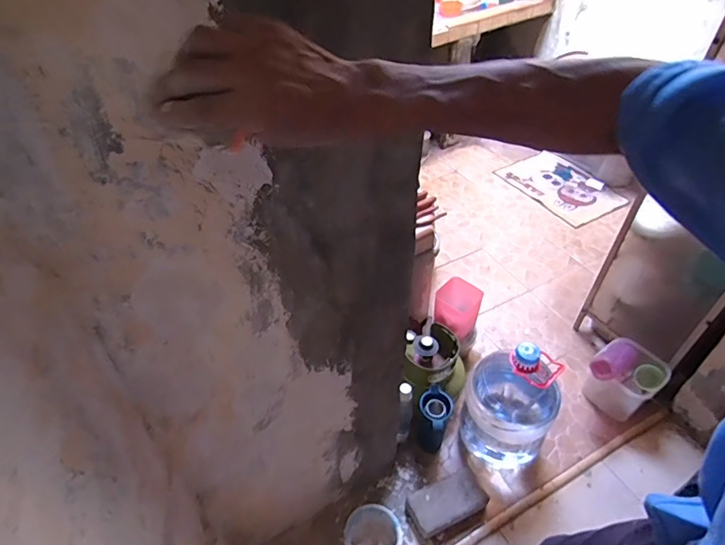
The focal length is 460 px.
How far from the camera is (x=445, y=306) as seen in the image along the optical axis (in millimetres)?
1487

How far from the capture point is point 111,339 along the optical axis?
1.808 feet

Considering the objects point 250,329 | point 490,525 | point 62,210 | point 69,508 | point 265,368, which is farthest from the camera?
point 490,525

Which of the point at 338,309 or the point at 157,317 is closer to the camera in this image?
the point at 157,317

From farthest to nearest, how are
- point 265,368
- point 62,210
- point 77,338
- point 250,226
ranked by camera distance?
1. point 265,368
2. point 250,226
3. point 77,338
4. point 62,210

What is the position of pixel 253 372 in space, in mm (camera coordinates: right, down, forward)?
(-182, 166, 755)

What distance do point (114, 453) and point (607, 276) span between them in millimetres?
1562

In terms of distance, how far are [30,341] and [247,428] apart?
20.46 inches

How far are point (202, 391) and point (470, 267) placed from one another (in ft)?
4.873

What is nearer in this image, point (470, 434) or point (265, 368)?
point (265, 368)

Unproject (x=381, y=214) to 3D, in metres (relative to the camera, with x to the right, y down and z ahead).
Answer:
(0.029, -0.089, 0.700)

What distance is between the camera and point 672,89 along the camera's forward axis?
0.974 ft

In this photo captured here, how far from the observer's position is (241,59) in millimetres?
290

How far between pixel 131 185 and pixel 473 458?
130.4 cm

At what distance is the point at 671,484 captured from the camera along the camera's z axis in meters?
1.390

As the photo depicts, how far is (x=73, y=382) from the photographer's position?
44.3 centimetres

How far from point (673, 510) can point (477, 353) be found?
1198mm

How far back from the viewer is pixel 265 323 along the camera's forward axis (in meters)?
0.686

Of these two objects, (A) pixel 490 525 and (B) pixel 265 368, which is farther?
(A) pixel 490 525

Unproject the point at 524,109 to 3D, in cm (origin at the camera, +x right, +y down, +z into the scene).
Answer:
(11.6, -11.7, 32.7)

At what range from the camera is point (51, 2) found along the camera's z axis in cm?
33.5

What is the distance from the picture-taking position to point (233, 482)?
93.4 cm

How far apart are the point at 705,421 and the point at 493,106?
5.265 feet
